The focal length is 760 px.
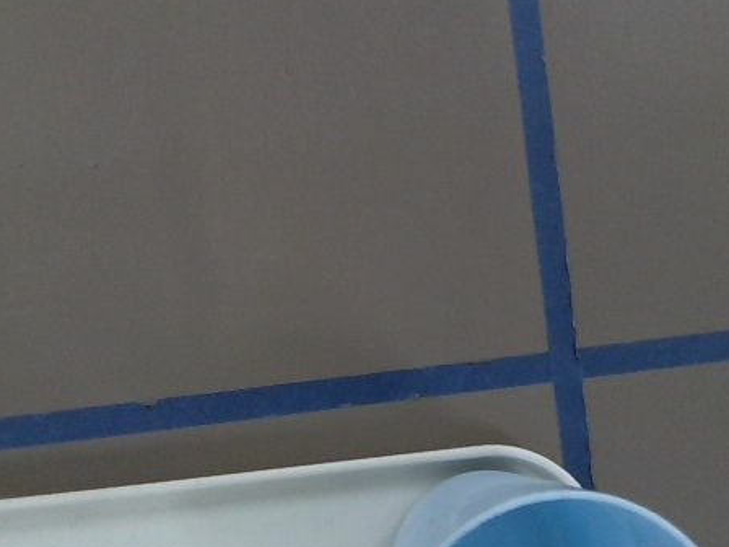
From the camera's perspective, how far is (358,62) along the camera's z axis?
0.810 ft

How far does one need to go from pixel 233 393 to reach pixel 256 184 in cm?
6.6

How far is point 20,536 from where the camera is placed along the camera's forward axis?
22.7 cm

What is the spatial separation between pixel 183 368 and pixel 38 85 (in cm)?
10.0

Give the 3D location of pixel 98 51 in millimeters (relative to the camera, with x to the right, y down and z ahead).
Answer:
(-84, -70, 243)

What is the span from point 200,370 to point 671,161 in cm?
16.6

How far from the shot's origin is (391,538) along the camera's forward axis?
231 mm

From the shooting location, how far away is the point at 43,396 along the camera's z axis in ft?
0.766

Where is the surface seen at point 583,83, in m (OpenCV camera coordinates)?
(0.072, -0.062, 0.250)

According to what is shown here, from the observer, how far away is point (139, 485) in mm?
226

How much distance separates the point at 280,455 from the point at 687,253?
0.482 feet

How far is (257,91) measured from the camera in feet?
0.802

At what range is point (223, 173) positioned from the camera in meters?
0.242

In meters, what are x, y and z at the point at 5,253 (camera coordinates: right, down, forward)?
(-0.111, -0.006, 0.237)

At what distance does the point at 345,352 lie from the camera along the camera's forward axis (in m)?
0.239

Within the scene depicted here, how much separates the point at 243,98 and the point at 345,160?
0.038 metres

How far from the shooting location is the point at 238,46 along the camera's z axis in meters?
0.245

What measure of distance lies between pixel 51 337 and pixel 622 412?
182 mm
